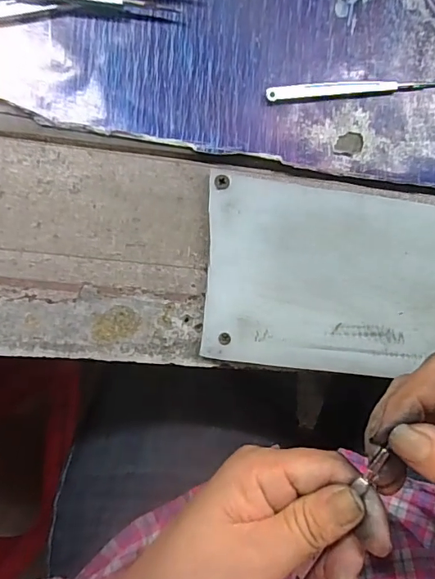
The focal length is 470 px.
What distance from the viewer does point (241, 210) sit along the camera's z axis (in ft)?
0.79

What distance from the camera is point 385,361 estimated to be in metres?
0.24

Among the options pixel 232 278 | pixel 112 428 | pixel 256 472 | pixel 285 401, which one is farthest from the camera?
pixel 285 401

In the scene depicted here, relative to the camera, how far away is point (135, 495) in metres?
0.34

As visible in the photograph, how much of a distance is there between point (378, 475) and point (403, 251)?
0.379 ft

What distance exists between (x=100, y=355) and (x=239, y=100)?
0.15m

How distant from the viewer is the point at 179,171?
0.25 meters

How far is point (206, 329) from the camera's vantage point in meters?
0.24

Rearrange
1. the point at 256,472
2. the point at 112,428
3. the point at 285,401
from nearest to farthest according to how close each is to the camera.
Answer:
1. the point at 256,472
2. the point at 112,428
3. the point at 285,401

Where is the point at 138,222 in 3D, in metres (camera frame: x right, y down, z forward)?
(-0.037, -0.033, 0.246)

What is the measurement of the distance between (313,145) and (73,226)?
127mm

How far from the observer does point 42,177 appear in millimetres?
245

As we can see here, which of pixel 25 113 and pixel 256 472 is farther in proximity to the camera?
pixel 25 113

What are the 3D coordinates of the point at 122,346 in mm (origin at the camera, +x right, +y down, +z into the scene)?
(-46, 30, 245)

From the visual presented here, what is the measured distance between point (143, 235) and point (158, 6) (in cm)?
11.0

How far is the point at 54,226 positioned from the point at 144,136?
0.203 ft

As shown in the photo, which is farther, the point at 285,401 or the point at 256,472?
the point at 285,401

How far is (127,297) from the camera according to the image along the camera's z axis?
24.6 cm

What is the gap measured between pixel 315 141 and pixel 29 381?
2.016ft

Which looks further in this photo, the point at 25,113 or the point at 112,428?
the point at 112,428

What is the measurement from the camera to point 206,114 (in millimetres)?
245

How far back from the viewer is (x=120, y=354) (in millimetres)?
244

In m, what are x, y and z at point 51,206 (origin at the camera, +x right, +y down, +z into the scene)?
(-0.079, -0.039, 0.245)
